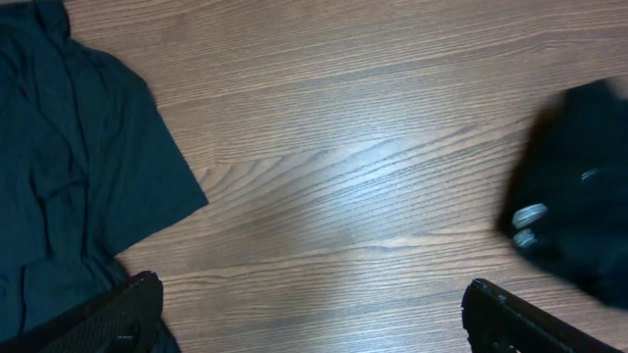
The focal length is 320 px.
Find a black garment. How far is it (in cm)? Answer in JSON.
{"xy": [565, 211], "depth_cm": 32.7}
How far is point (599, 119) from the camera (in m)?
0.329
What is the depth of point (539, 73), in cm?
39.8
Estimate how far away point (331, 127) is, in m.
0.398
